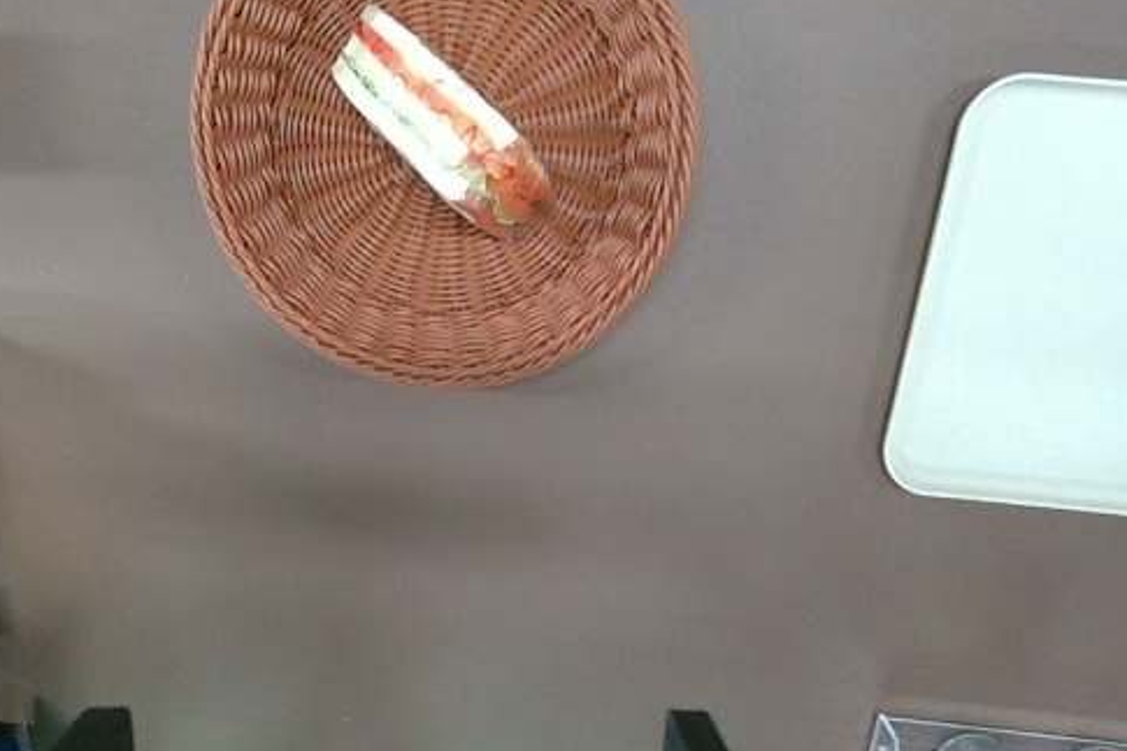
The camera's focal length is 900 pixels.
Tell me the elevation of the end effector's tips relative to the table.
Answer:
45.8 centimetres
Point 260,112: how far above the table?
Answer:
2.2 centimetres
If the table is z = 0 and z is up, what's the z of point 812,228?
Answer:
0.0 centimetres
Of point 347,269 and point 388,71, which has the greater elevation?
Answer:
point 388,71
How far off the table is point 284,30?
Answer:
2.2 centimetres
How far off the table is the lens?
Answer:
59.6 centimetres
